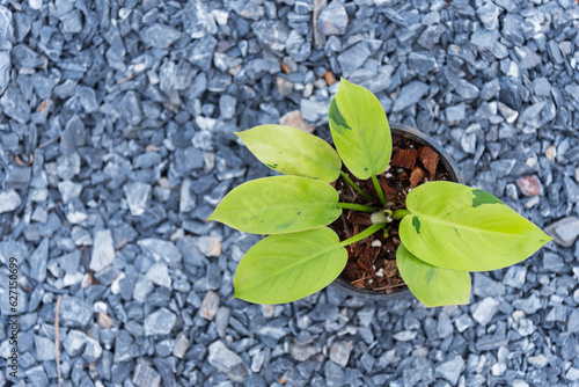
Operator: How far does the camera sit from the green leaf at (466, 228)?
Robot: The camera is 55 cm from the green leaf at (466, 228).
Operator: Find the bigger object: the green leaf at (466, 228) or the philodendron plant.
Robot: The philodendron plant, at its longest.
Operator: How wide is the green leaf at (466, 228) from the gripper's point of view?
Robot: I'd say 6 cm.
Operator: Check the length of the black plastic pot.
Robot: About 16 cm, I think.
